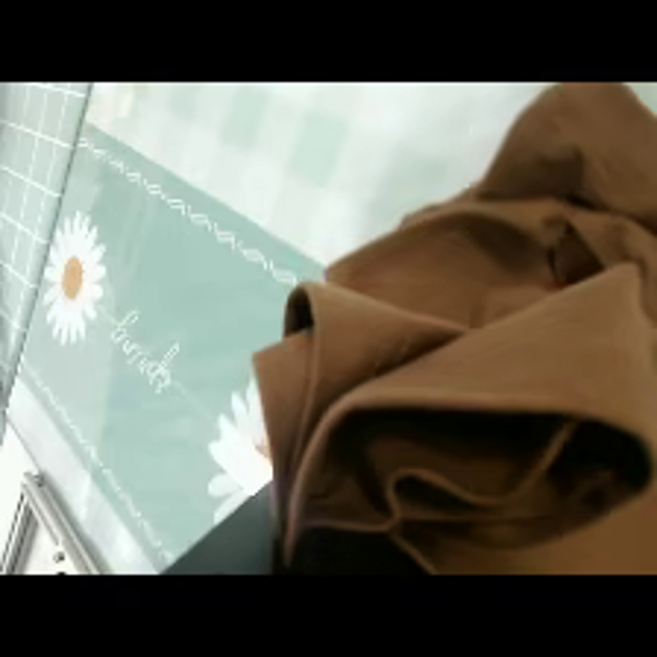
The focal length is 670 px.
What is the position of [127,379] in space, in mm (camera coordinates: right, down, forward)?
(-135, 13, 577)

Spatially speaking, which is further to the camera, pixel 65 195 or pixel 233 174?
pixel 65 195

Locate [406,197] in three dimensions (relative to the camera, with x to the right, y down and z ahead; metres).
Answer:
(0.065, -0.090, 0.361)

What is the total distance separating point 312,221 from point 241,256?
0.069 m

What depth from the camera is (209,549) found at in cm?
14.1

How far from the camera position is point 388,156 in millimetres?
371

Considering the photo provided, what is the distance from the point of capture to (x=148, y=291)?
0.555 meters

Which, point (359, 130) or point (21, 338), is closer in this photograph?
point (359, 130)

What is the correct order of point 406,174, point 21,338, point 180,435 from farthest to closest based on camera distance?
point 21,338, point 180,435, point 406,174

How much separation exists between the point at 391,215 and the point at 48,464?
48.1 centimetres

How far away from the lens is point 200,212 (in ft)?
1.640

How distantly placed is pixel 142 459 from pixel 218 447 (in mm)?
108

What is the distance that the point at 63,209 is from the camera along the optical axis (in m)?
0.679

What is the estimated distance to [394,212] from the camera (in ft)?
1.202

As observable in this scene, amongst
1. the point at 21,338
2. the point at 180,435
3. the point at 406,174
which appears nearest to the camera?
the point at 406,174

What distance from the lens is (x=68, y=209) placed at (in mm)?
669

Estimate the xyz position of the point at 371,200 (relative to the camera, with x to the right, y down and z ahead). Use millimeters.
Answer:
(48, -92, 378)

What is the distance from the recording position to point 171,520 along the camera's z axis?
52.4 cm

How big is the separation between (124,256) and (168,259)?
71 millimetres

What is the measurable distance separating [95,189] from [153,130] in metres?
0.109

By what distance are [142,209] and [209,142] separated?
101 mm

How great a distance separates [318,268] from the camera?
40.8 centimetres

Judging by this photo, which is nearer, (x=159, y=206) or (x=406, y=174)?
(x=406, y=174)
